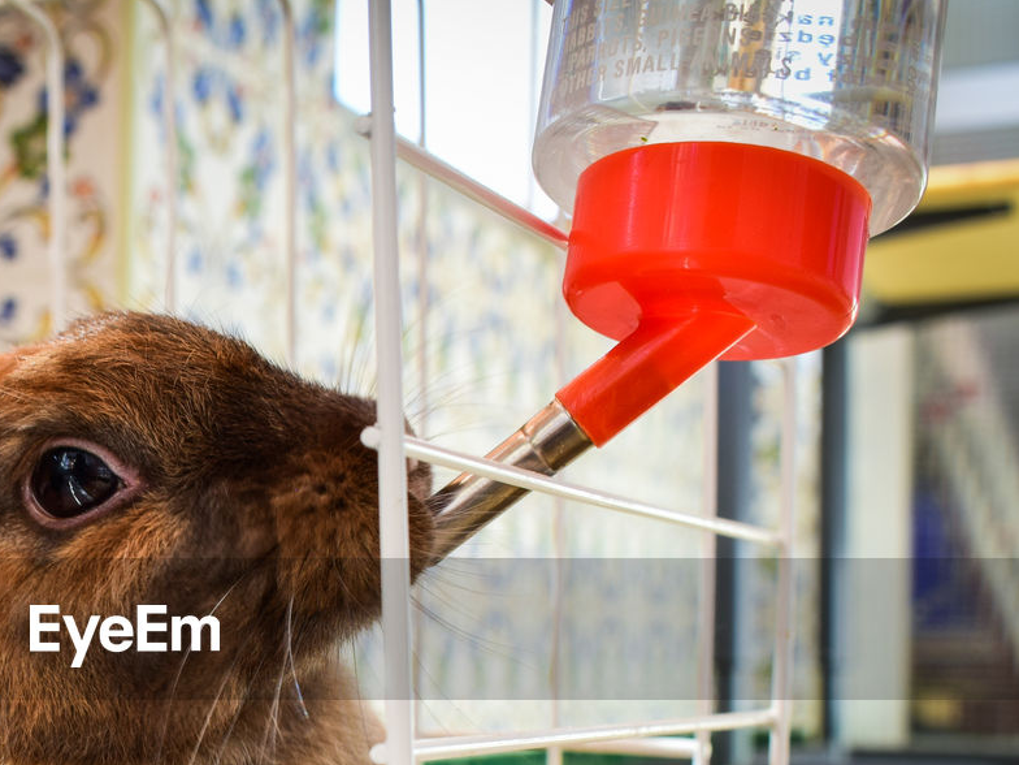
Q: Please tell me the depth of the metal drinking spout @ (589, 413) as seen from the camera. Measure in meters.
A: The estimated depth of the metal drinking spout @ (589, 413) from the camera is 0.324 m.
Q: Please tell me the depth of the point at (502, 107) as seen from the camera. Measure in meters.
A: The estimated depth of the point at (502, 107) from the camera is 0.388 m.
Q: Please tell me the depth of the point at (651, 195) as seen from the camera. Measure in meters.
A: The estimated depth of the point at (651, 195) from the camera is 0.303 m.
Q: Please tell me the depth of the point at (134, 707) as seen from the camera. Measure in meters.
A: The estimated depth of the point at (134, 707) from the camera is 0.344 m.
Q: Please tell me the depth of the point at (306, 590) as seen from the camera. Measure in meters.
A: The estimated depth of the point at (306, 590) from the camera is 0.333 m.
